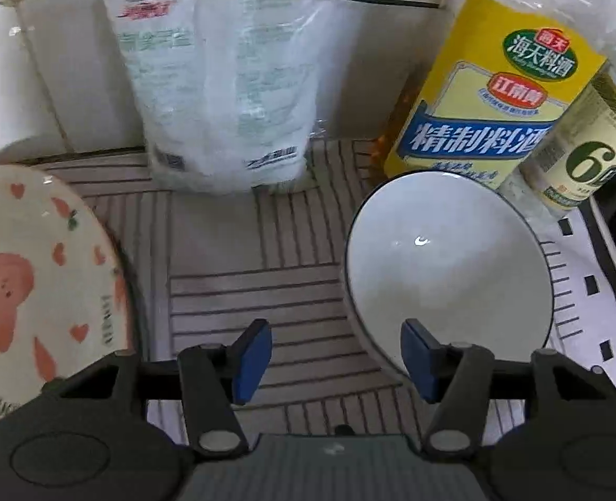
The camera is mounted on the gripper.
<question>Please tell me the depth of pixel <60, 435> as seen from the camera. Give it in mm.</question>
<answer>56 mm.</answer>
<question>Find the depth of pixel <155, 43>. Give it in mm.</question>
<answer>146 mm.</answer>
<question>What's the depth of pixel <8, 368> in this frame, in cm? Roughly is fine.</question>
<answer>16 cm.</answer>
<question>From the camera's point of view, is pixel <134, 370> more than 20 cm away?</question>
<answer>No.</answer>
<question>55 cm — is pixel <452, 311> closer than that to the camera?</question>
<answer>Yes.</answer>
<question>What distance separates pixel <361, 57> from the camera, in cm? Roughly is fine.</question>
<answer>21 cm.</answer>
